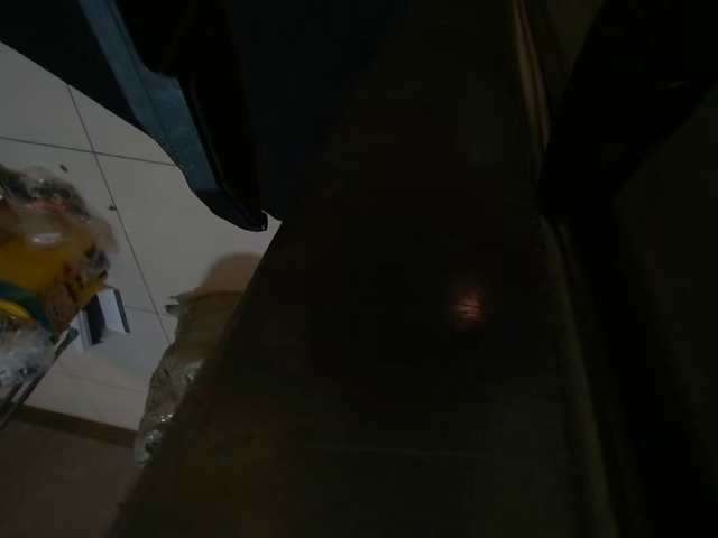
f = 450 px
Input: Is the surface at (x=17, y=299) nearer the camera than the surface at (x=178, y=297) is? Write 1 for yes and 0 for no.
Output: 1
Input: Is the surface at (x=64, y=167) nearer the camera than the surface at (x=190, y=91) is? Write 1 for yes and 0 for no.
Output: 0
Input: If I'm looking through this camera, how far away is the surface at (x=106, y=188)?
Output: 1023 millimetres
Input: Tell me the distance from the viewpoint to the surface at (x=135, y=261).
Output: 1153 millimetres
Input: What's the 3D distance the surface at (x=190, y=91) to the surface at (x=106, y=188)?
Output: 1128 millimetres
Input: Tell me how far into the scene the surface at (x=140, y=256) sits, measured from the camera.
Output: 1141 millimetres
